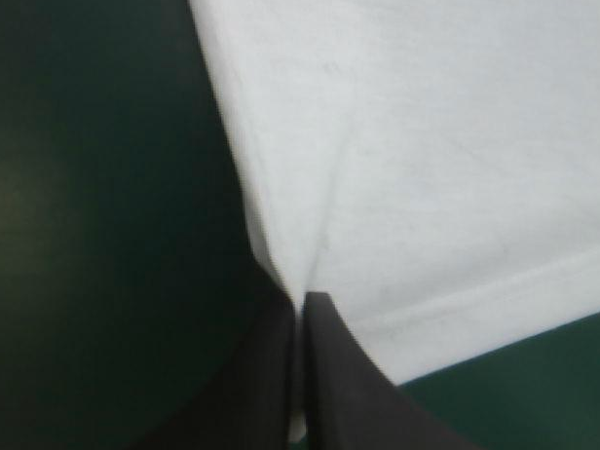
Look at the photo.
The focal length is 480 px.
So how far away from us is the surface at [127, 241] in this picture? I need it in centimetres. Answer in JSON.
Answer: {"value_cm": 14.1}
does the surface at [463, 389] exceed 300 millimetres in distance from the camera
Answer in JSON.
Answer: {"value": false}
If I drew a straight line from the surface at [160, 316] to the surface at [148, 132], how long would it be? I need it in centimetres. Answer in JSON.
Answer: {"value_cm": 5.4}
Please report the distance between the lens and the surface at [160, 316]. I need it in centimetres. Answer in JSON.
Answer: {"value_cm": 14.5}
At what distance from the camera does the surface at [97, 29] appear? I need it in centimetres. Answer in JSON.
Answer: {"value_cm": 12.9}
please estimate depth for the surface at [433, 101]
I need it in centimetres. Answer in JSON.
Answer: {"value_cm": 15.8}
